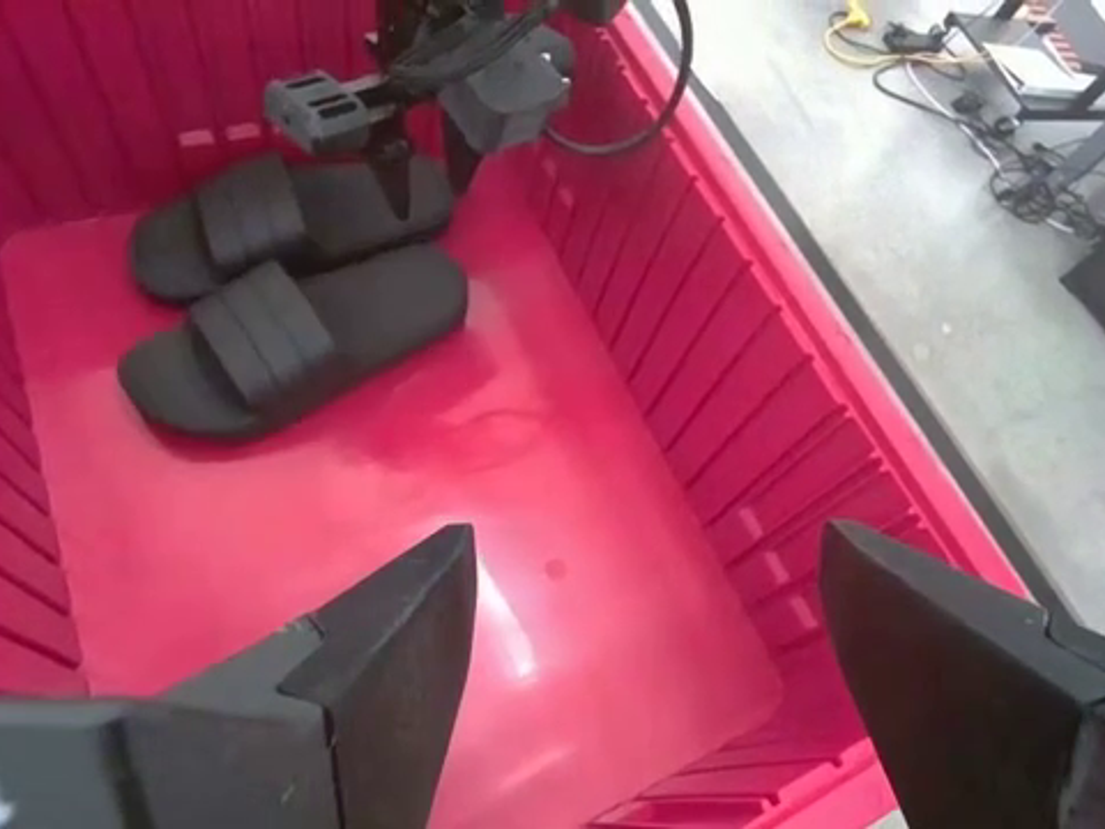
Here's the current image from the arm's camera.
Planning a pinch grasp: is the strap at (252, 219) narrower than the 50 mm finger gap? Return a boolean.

false

